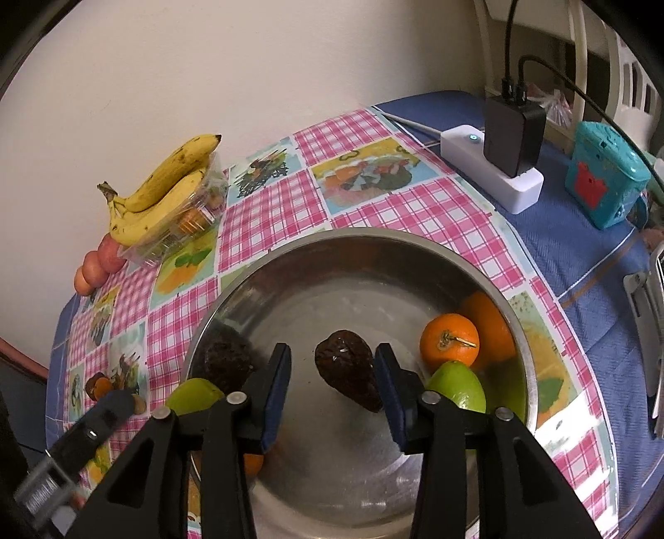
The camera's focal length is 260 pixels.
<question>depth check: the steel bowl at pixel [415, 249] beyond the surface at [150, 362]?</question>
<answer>nope</answer>
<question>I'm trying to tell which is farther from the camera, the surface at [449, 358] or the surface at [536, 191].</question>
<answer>the surface at [536, 191]</answer>
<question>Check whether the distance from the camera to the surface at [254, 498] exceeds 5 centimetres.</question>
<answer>yep</answer>
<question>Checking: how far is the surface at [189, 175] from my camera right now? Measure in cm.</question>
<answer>approx. 26.8 centimetres</answer>
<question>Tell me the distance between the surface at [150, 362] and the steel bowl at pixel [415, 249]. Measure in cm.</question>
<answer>approx. 28.4 centimetres</answer>
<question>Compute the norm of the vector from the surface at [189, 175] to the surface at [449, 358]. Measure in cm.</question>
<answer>approx. 33.6 centimetres</answer>
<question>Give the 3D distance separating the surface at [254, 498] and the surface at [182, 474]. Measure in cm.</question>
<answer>approx. 12.1 centimetres</answer>
